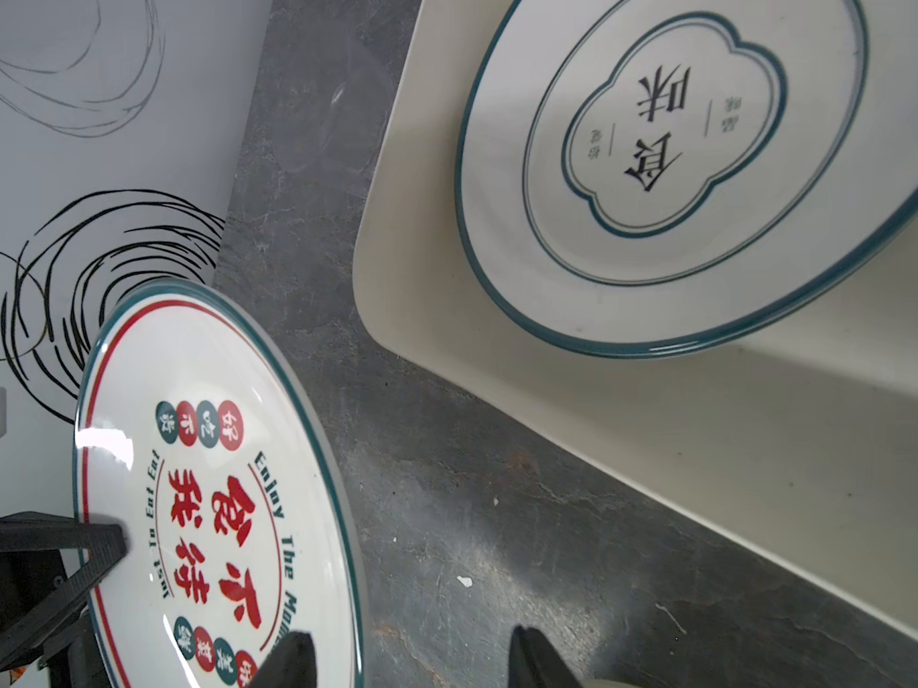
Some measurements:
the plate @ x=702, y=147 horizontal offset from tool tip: right by 0.124 m
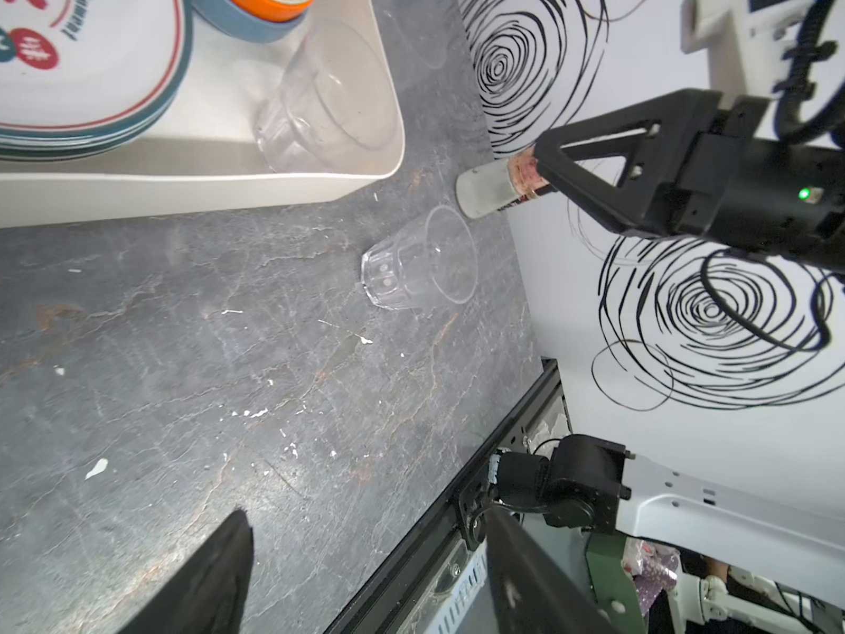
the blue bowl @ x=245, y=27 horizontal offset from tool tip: left by 0.087 m
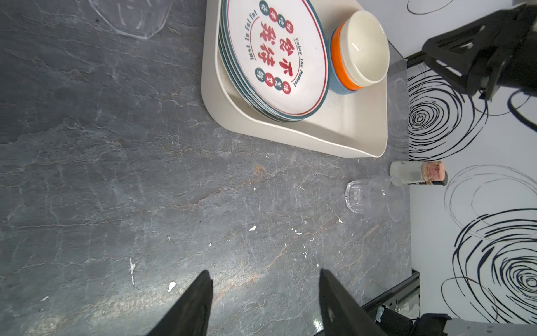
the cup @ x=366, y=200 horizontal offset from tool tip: right by 0.220 m
